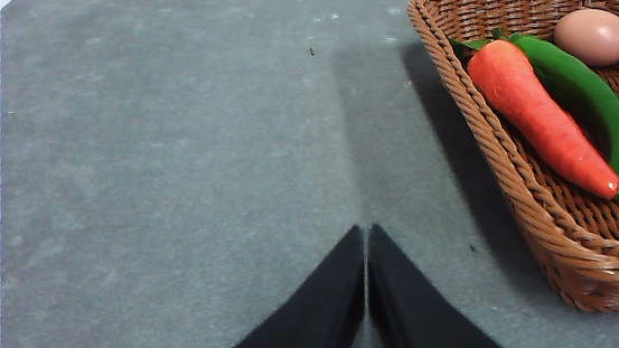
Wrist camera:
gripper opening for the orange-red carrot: 0.03 meters
